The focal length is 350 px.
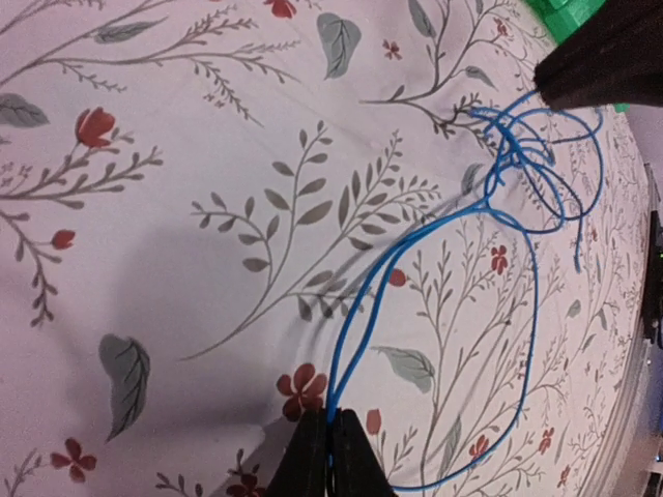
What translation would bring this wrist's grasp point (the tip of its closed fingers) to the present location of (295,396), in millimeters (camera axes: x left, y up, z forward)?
(10, 8, 1)

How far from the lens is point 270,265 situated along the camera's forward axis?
9.6 cm

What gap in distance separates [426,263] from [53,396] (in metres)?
0.124

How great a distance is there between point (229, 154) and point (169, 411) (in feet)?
0.234

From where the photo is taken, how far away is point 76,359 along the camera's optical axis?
68 millimetres

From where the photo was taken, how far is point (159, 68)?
0.086 m

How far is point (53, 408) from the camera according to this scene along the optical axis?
0.207 feet

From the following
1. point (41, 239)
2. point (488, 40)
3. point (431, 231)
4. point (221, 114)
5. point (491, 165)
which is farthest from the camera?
point (488, 40)

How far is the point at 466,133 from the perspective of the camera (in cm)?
14.6

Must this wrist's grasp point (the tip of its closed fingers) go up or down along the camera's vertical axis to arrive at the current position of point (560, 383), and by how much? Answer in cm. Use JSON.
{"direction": "down", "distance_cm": 3.3}

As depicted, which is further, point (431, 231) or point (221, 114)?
point (431, 231)

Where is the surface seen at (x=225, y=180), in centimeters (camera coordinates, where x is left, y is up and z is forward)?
(2.8, 1.7, 9.3)

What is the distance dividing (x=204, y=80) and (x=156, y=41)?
0.81 inches

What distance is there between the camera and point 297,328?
0.098 m

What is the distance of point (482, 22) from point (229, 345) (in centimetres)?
22.2

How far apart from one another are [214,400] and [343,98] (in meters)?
0.103

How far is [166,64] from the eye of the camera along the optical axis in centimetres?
8.7

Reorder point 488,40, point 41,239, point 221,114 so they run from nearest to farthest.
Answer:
point 41,239, point 221,114, point 488,40

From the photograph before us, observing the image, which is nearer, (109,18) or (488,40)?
(109,18)

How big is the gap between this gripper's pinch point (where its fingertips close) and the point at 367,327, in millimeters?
32

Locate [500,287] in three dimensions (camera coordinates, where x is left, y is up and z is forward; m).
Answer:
(-0.077, -0.020, 0.145)

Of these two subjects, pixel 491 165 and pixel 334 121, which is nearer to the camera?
pixel 334 121

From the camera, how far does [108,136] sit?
0.078m

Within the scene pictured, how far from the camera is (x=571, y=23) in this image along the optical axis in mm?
208

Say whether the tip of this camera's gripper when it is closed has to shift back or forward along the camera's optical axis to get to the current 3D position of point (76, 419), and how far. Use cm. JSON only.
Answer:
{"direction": "back", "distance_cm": 2.8}

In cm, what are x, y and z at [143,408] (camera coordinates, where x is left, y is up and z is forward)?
(4.7, -4.2, 7.5)

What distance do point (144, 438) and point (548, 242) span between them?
0.205m
